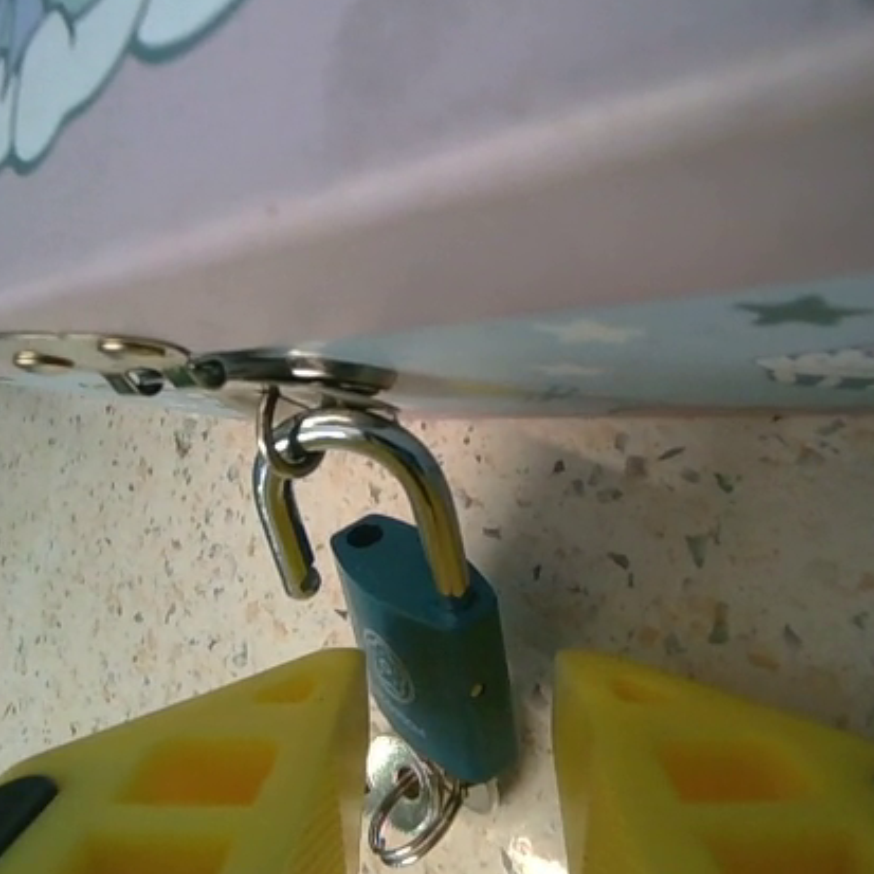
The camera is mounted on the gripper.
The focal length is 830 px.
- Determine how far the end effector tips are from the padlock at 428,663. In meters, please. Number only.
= 0.005
